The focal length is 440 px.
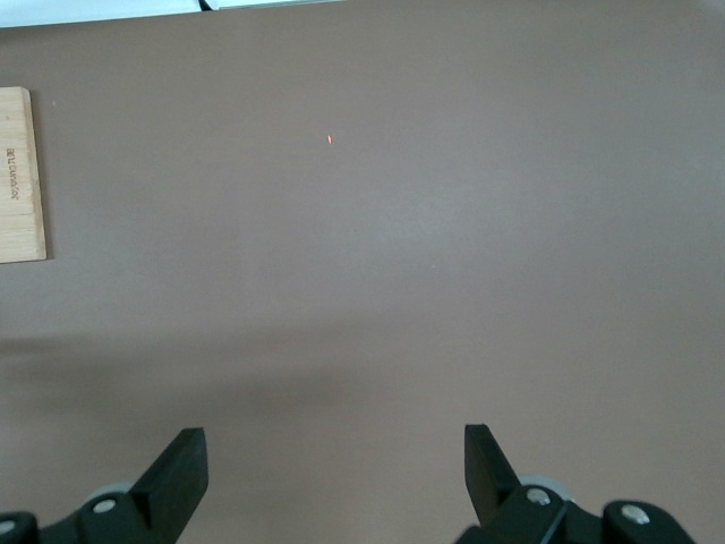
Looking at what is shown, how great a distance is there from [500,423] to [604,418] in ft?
0.495

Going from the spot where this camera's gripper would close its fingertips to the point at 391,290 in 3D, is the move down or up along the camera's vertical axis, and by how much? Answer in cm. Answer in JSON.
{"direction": "up", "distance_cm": 3.6}

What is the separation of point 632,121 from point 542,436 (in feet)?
1.535

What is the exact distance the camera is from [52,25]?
0.615m

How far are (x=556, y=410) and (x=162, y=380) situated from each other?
566mm

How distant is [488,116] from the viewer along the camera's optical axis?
0.617 m

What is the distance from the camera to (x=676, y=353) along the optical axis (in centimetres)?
62.4

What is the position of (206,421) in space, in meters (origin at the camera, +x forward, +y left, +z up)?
(0.624, 0.227, -0.210)

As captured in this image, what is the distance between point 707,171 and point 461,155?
352 mm

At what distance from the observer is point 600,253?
62.1 cm

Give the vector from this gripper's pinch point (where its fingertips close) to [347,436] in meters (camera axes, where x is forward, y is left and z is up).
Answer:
(0.461, 0.015, -0.173)

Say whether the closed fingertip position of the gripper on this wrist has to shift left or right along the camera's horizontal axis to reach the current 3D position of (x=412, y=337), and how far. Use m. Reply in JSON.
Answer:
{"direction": "right", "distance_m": 0.078}

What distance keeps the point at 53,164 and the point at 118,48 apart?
0.622 ft

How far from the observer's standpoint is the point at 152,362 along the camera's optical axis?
2.044 ft

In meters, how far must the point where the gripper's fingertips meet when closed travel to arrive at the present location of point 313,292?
0.463

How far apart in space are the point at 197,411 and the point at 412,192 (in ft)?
1.438

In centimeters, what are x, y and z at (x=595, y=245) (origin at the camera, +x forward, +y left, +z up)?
(62.1, -32.8, 4.0)

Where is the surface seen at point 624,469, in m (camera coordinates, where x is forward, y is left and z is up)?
(0.626, -0.374, -0.283)

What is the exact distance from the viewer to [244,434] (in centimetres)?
62.5

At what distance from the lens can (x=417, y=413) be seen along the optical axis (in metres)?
0.625

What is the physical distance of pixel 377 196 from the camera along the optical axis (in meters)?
0.620

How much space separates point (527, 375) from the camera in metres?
0.624
